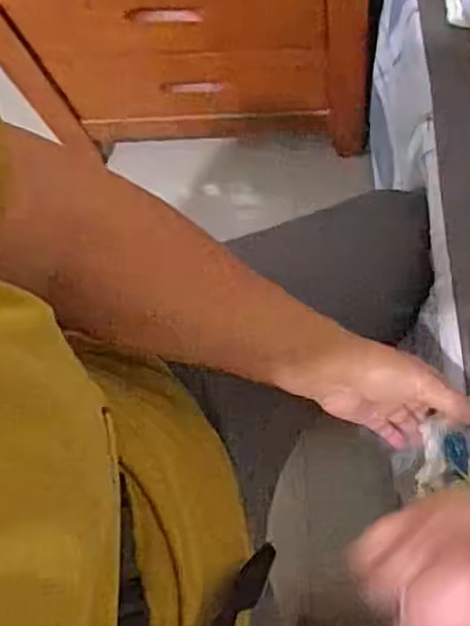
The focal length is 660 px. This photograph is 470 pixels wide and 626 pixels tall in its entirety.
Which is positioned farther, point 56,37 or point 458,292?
point 56,37

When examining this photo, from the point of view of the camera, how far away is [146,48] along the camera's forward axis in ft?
2.907

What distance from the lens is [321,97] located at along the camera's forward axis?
957 mm

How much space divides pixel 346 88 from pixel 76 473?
2.696 ft

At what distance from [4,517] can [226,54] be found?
0.787m

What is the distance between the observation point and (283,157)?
1153 mm

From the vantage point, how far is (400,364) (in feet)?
1.484

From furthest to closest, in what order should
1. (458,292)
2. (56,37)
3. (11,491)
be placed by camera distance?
1. (56,37)
2. (458,292)
3. (11,491)

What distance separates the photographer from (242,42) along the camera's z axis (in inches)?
33.84

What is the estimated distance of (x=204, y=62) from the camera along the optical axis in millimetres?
908

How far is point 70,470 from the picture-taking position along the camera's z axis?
0.232 metres

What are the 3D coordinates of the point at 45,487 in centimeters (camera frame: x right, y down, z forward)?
(-5.8, 5.6, 22.1)

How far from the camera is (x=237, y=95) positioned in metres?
0.968

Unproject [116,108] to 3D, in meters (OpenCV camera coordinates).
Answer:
(-0.162, -0.296, 1.018)

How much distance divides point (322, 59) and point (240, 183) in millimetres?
359

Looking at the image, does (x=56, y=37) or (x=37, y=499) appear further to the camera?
(x=56, y=37)

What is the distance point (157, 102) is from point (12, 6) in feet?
0.766

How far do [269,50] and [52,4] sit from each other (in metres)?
0.257

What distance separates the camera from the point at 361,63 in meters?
0.883

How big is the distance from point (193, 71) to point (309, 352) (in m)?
0.616

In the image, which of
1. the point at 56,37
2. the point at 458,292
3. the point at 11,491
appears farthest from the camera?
the point at 56,37

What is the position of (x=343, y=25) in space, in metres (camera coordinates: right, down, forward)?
(0.139, -0.355, 0.817)
